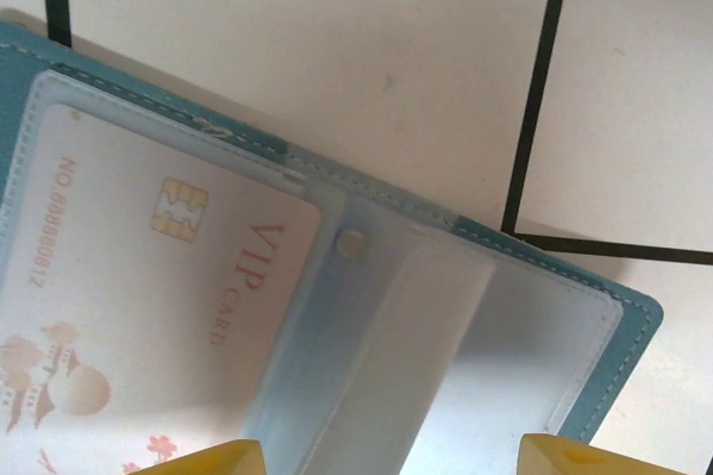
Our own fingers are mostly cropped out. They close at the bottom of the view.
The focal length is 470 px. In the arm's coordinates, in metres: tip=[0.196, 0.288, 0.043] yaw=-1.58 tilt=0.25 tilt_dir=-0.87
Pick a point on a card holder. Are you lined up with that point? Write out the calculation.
Card holder: at (524, 345)
Where the gripper would land: (370, 401)
Gap right in the image: about 0.041 m
Gap up in the image: about 0.009 m
Image right, in the arm's axes = (cos(yaw), sin(yaw)) = (cos(-1.58), sin(-1.58)) = (-0.009, -1.000)
Image up, in the arm's axes = (-sin(yaw), cos(yaw)) = (1.000, -0.009)
Move = gap right * image right + gap up * image up = 0.041 * (-0.009, -1.000) + 0.009 * (1.000, -0.009) = (0.009, -0.041) m
Target = tip + move = (0.196, 0.288) + (0.009, -0.041) = (0.205, 0.247) m
Length of the move = sqrt(0.009^2 + (-0.041)^2) = 0.042 m
Lined up (within 0.02 m)? 0.042 >= 0.02, so no
